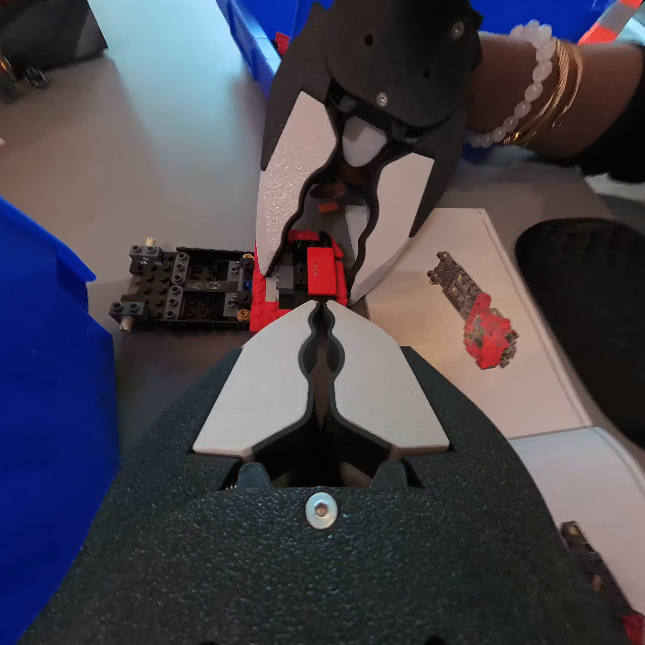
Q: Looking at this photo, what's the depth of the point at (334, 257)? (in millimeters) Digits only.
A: 171
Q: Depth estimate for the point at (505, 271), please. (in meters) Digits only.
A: 0.213
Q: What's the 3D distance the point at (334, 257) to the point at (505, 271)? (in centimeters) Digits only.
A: 14.3
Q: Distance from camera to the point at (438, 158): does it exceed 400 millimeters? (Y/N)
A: N.
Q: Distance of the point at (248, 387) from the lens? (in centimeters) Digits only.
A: 8.0
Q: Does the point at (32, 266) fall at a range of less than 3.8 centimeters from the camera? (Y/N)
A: N.
